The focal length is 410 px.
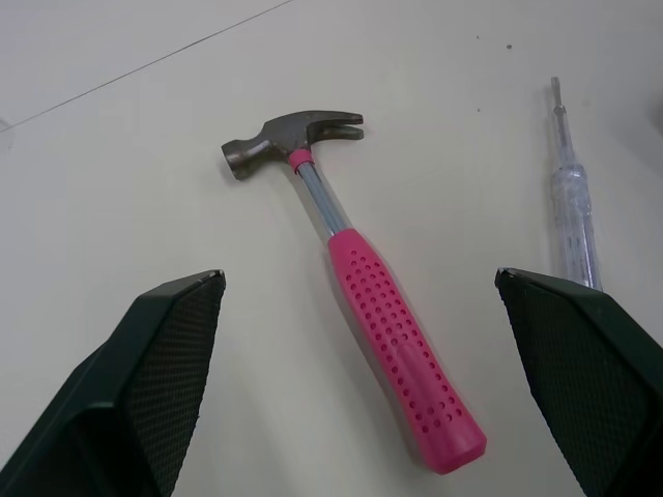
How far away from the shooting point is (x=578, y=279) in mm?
168

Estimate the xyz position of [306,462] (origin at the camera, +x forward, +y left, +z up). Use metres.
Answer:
(0.159, 0.009, -0.083)

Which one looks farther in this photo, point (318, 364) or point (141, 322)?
point (318, 364)

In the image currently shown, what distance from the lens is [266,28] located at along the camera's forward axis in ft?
0.950

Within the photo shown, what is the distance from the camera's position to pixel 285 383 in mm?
176

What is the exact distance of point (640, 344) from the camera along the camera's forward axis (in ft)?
0.203

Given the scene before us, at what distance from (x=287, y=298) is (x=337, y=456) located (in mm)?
72

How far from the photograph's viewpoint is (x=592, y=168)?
0.631 feet

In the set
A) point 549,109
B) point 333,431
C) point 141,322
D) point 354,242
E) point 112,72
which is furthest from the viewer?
point 112,72

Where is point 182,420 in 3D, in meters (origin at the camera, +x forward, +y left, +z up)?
(0.076, 0.027, -0.032)

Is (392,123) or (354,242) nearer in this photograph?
(354,242)

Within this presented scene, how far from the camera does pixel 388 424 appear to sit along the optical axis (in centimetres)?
16.0

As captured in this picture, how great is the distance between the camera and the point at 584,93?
0.213 m

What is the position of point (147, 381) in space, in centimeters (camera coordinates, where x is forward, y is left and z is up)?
(6.2, 2.8, -2.0)

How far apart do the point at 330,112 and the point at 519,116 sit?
101 millimetres

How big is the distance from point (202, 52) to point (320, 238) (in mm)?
185

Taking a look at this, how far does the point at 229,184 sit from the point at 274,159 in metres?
0.031

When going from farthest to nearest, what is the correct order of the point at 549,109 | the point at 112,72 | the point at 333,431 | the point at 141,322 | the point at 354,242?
the point at 112,72
the point at 549,109
the point at 354,242
the point at 333,431
the point at 141,322

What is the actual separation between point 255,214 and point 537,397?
166mm

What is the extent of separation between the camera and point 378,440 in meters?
0.158

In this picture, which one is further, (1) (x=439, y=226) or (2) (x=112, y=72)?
(2) (x=112, y=72)

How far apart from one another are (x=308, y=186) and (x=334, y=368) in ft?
0.301

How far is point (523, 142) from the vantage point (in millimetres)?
207
